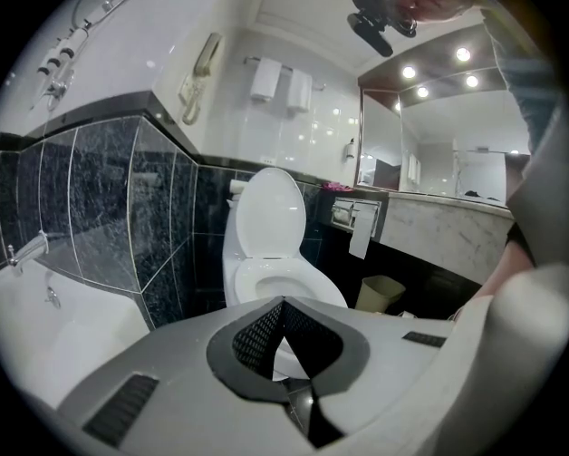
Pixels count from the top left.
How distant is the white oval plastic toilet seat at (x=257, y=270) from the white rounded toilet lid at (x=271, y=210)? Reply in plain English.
The real-world distance between the white rounded toilet lid at (x=271, y=210) and the white oval plastic toilet seat at (x=257, y=270) is approximately 290 mm.
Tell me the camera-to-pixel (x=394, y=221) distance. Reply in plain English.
Pixel (x=394, y=221) is at a depth of 481 mm.
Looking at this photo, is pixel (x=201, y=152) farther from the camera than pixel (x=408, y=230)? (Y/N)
Y
